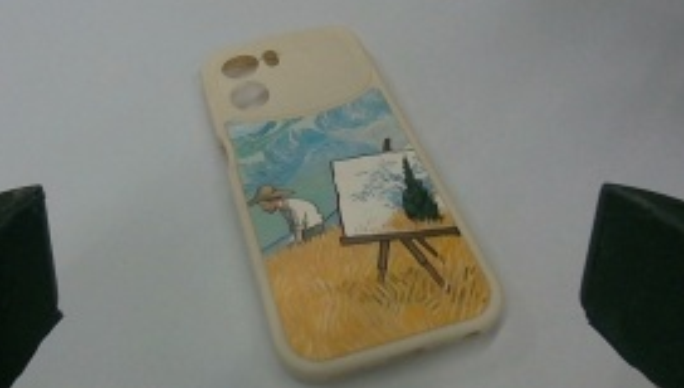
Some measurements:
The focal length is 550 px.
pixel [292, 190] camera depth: 8.3 in
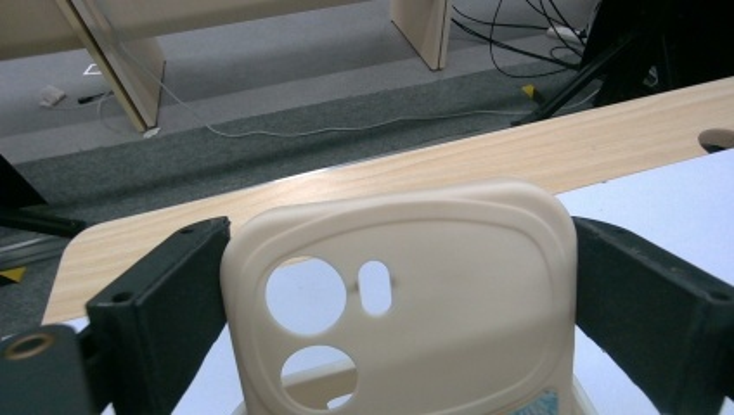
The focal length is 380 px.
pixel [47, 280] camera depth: 40.9 in
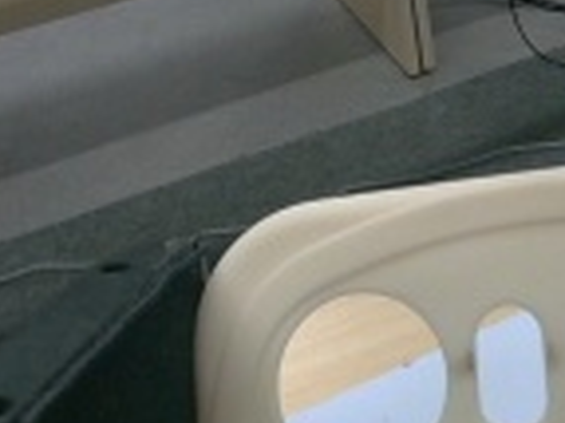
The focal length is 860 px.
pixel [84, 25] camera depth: 88.4 in
